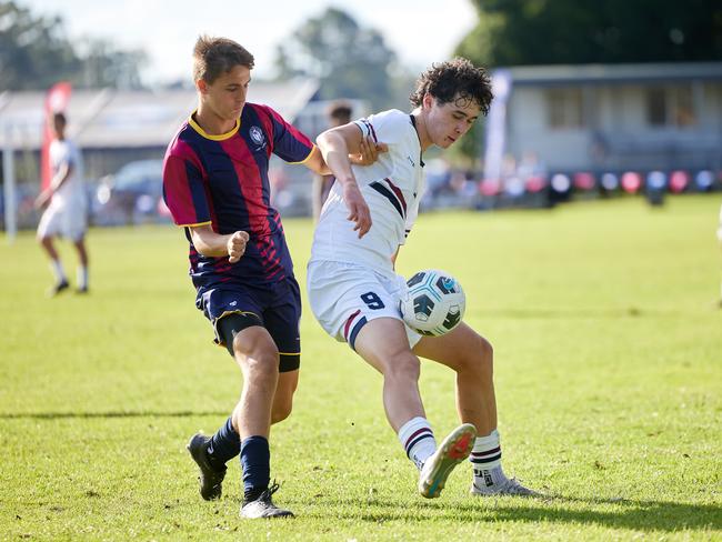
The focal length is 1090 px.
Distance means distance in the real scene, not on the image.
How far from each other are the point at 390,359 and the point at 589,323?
773 centimetres

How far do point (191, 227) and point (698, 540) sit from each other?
106 inches

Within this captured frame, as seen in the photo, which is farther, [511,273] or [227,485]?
[511,273]

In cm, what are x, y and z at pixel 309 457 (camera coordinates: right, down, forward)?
(-31, 112, 655)

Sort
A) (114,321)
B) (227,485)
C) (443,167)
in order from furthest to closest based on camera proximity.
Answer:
(443,167) → (114,321) → (227,485)

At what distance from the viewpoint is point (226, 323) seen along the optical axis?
17.4 feet

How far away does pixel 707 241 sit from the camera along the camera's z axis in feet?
76.2

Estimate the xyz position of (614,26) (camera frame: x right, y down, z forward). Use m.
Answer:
(13.85, -13.37, 59.69)

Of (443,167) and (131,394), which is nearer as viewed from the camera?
(131,394)

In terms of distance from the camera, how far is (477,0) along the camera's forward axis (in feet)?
199

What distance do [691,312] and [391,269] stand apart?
8.25 m

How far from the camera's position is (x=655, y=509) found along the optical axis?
512 centimetres

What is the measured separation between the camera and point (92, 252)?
26.6 metres

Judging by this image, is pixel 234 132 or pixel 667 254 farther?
pixel 667 254

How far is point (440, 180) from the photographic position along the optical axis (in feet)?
159

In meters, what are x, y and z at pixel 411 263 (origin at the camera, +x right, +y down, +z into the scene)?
(0.95, -0.14, 20.58)

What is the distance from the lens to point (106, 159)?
148 feet

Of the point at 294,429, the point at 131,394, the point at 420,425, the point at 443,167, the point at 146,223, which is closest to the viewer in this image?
the point at 420,425

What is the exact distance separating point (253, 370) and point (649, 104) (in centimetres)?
5058

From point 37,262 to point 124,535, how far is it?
19881 mm

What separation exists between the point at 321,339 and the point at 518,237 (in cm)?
1544

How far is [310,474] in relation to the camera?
6.09 m

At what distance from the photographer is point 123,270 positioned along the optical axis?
21031mm
